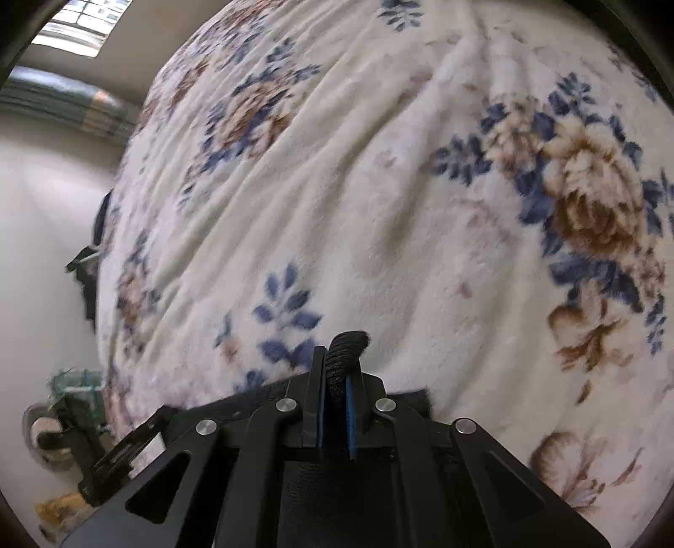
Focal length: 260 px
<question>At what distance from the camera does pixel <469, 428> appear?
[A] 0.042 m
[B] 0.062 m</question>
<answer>B</answer>
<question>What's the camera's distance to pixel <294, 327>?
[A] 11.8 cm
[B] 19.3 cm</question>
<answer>B</answer>
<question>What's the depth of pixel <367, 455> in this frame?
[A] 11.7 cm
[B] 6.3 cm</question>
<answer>B</answer>
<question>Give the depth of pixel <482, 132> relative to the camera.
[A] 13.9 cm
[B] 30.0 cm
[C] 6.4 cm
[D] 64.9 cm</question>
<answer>A</answer>
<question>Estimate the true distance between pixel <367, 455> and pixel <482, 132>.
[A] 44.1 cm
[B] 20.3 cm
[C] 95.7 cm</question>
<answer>B</answer>
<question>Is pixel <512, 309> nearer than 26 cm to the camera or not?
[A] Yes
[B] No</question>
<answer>A</answer>
